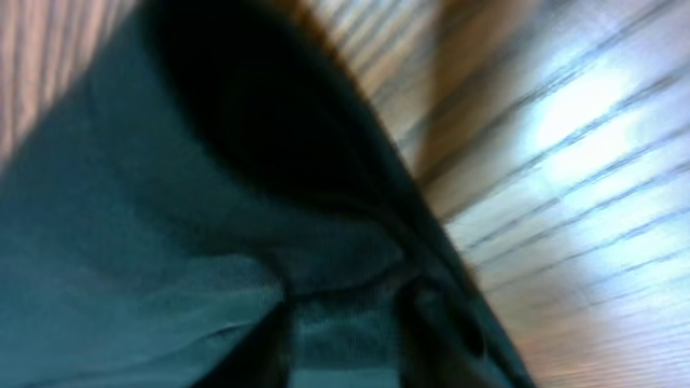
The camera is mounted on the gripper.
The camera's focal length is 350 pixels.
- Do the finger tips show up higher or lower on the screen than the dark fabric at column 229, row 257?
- lower
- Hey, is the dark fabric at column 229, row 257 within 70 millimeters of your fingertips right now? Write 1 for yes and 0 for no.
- 1
